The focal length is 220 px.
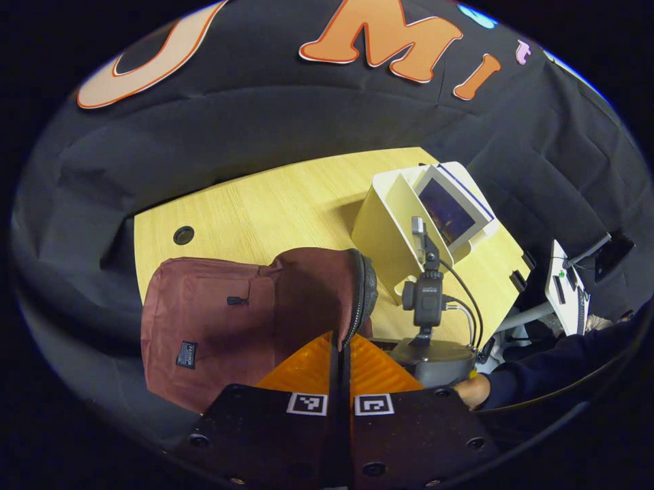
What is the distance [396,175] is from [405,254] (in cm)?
19.2

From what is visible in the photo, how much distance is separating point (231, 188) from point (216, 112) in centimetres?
27.9

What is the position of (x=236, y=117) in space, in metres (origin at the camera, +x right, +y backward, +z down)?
(-0.184, -0.340, -0.291)

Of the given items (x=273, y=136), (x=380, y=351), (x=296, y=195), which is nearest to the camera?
(x=380, y=351)

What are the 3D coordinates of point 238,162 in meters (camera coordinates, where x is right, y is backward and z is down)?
(-0.226, -0.486, -0.239)

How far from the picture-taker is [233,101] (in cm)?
29.7

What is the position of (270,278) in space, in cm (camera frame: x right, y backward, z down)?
(-9.7, -36.2, 6.5)

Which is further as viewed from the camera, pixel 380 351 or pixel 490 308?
pixel 490 308

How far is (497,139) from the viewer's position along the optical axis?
89.7cm

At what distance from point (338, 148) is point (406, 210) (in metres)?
0.361

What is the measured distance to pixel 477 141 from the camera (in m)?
0.892

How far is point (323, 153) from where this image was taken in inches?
25.32

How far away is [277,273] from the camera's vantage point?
0.356 m

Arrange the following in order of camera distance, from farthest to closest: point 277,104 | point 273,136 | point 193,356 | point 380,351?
point 273,136 → point 277,104 → point 193,356 → point 380,351

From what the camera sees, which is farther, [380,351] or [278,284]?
[278,284]

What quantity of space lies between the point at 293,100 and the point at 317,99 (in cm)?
5.6

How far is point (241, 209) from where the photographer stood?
0.525 metres

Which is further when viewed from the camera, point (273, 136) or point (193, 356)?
point (273, 136)

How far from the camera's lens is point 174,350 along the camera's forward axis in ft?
0.816

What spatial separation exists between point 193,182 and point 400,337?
649mm

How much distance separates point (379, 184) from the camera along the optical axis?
0.417 metres

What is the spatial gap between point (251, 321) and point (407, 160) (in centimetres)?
86.1

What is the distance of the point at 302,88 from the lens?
329 mm
